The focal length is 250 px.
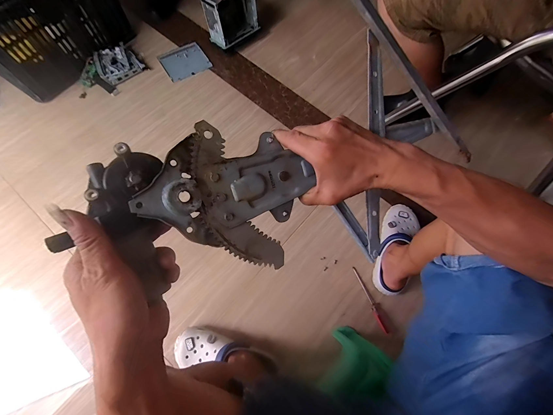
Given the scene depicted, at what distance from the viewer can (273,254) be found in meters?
0.29

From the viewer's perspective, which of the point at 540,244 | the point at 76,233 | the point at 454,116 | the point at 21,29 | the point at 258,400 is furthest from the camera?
the point at 454,116

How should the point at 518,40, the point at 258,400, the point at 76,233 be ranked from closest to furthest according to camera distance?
the point at 76,233 < the point at 258,400 < the point at 518,40

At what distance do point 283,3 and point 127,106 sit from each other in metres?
1.00

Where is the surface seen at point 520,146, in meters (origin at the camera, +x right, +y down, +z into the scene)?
(1.034, -0.259, 1.080)

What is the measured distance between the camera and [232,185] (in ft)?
0.87

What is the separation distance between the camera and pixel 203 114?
0.95 m

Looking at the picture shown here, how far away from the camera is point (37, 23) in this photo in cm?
82.6

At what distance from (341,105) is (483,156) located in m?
0.75

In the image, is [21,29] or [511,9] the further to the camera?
[21,29]

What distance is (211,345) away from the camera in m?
0.66

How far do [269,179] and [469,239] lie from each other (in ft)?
0.82

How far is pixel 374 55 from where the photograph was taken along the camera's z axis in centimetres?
35.7

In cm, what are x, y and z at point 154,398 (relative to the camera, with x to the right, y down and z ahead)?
(-10.5, 16.3, 21.8)

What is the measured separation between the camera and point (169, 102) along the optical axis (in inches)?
38.46

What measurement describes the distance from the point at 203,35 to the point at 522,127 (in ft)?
4.51

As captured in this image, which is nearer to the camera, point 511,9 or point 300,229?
point 511,9

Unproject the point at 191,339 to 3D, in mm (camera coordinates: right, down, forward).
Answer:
(-222, 344, 665)

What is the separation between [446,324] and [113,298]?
43.6cm

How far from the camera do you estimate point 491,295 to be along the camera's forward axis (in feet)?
1.07

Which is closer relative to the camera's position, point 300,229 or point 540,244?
point 540,244

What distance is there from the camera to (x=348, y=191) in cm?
29.0

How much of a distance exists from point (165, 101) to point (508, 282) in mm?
1098
